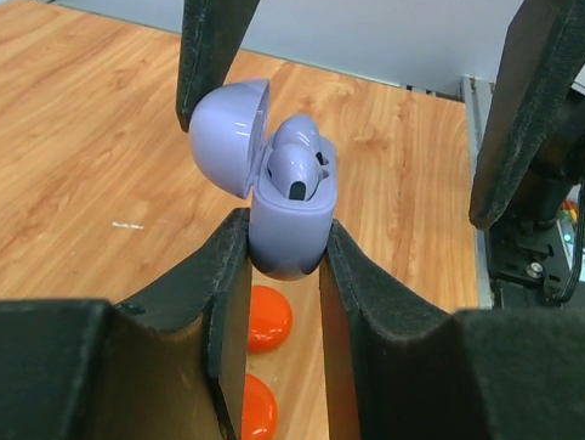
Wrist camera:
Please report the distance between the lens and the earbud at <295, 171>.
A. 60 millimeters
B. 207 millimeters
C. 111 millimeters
C. 111 millimeters
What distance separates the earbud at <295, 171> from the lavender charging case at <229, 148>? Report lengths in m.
0.016 meters.
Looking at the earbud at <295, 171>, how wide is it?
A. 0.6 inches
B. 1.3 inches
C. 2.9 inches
A. 0.6 inches
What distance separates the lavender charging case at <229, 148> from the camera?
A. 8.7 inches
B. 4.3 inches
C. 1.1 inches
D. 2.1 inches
B. 4.3 inches
